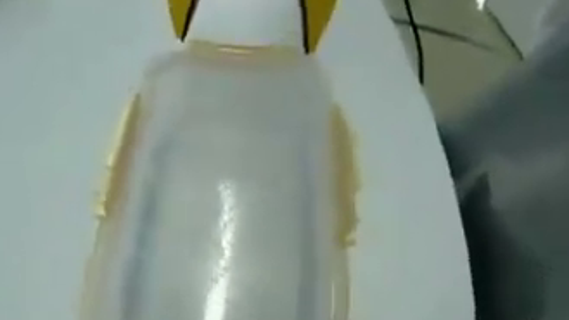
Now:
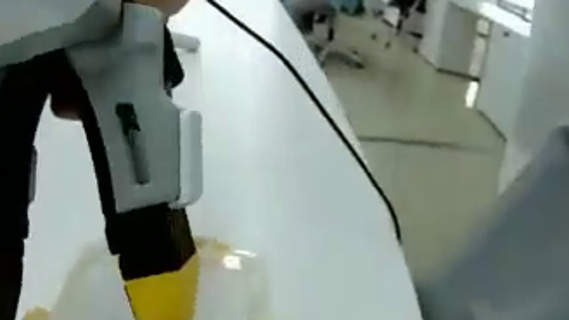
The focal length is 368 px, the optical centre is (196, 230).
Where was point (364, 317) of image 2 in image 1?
[400, 145]
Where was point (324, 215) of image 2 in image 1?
[359, 58]
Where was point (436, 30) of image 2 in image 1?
out of view
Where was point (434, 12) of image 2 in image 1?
out of view
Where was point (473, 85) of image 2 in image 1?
out of view
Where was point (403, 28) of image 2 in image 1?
out of view
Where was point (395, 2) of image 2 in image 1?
out of view
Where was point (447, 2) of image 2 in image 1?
out of view
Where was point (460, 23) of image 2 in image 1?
out of view
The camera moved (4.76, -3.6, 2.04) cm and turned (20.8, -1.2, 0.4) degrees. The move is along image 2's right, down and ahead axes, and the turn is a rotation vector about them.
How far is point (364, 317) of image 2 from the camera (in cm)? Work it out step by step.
Same point in image 1: (400, 145)
Lens distortion: too large to triangulate
Depth by eye ≈ 23.6 cm
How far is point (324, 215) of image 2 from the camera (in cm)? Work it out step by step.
Same point in image 1: (359, 58)
Lens distortion: too large to triangulate
Depth by eye ≈ 31.4 cm
